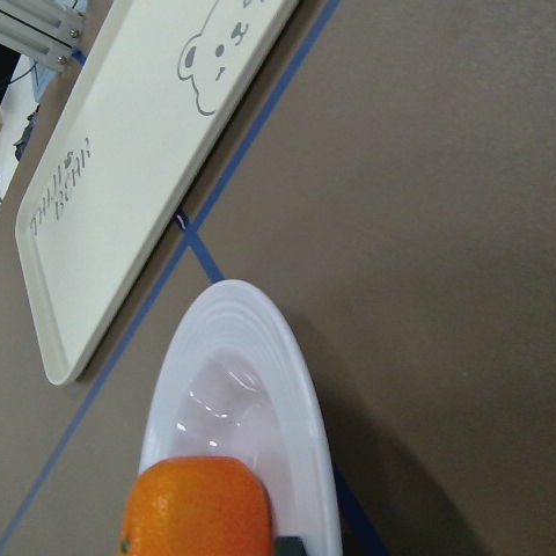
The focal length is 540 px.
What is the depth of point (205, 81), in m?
0.38
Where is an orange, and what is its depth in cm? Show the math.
Position in the image: (197, 504)
Edge pixels: (126, 506), (268, 506)
Apparent size = 268 - 126 = 142 px
Real size: about 5.4 cm
Depth = focal length * real size / apparent size = 540 * 5.4 / 142 = 20.5 cm
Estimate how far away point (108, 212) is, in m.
0.45
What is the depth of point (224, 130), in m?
0.35
